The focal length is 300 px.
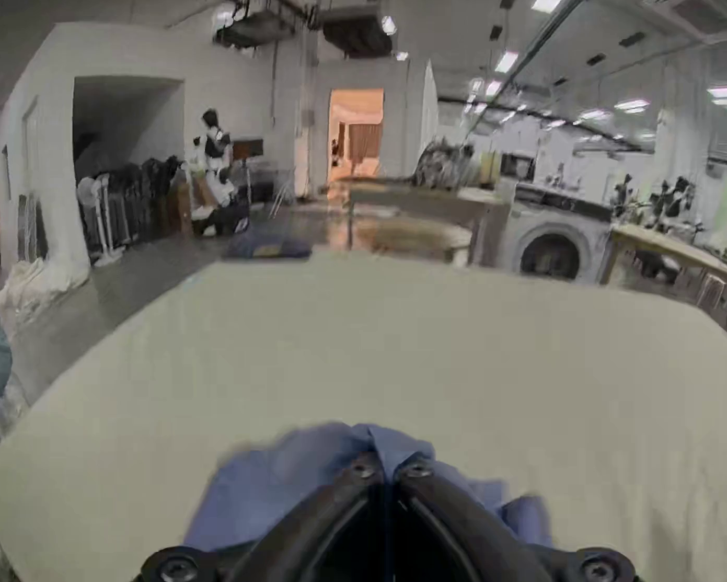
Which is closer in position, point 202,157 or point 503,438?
point 503,438

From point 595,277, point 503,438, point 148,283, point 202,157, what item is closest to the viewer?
point 503,438

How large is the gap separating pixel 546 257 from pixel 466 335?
3.717 feet

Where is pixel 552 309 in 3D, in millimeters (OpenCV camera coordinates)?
(517, 41, 707)

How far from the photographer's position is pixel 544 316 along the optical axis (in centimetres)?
67.0

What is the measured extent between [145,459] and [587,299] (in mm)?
1143

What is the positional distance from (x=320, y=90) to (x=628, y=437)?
278.76 inches

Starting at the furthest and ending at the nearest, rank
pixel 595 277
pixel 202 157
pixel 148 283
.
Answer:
pixel 202 157
pixel 148 283
pixel 595 277

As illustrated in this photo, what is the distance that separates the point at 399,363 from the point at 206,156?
3609 millimetres

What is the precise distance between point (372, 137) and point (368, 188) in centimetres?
513.1

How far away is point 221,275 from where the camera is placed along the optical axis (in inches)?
31.10

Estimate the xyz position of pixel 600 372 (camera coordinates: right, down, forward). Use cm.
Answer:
(48.5, 15.8, 46.4)

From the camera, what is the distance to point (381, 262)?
946 mm

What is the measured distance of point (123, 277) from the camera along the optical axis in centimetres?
244.6

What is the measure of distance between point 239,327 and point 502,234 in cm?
131.2

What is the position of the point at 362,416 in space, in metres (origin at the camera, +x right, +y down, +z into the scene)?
(-0.002, 0.173, 0.388)

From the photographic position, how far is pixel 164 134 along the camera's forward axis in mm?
3748

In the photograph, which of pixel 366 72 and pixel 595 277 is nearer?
pixel 595 277

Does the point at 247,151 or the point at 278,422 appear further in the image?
the point at 247,151

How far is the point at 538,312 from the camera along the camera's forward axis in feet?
2.25

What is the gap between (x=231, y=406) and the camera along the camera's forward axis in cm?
38.8

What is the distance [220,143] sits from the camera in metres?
3.05

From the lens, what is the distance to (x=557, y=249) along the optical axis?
133.9cm
